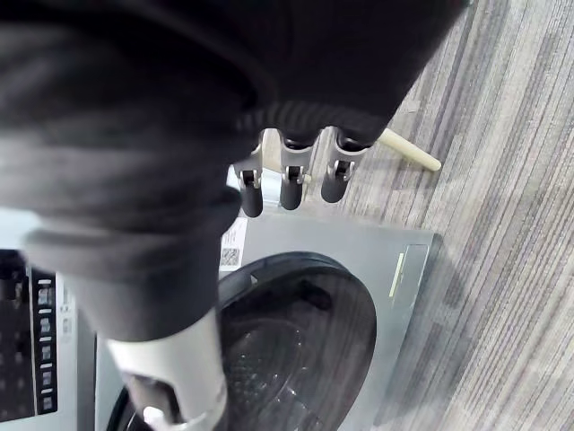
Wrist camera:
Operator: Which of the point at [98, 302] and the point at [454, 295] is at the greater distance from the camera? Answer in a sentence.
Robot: When the point at [98, 302] and the point at [454, 295] are compared by camera distance, the farther is the point at [454, 295].
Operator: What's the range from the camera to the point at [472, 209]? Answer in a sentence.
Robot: The point at [472, 209] lies at roughly 592 millimeters from the camera.
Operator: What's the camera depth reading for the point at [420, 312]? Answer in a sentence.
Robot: In camera coordinates, the point at [420, 312] has a depth of 677 millimeters.
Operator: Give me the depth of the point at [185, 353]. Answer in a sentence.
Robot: The range from the camera to the point at [185, 353] is 72 millimeters.
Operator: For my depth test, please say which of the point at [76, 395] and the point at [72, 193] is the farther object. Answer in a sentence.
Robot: In this photo, of the point at [76, 395] and the point at [72, 193], the more distant one is the point at [76, 395].
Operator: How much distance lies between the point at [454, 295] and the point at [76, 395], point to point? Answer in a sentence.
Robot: The actual distance between the point at [454, 295] and the point at [76, 395] is close to 683 millimeters.
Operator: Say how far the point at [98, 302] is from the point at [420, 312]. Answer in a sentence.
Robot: The distance from the point at [98, 302] to the point at [420, 312] is 750 millimeters.
